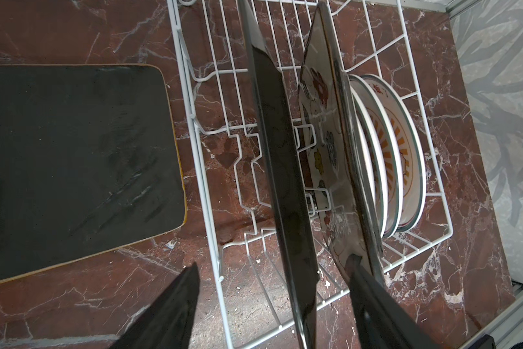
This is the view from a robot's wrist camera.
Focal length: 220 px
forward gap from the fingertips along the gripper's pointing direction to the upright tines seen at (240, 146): 24.0 cm
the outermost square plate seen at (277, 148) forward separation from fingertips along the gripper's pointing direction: 5.3 cm
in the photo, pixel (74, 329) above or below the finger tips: Below
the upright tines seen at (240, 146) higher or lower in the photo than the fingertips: Higher
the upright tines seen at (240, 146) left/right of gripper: Left
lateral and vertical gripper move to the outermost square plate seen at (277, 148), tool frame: Right by 0.3 cm / up by 3.3 cm
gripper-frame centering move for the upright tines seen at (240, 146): Left by 4.6 cm / down by 5.2 cm
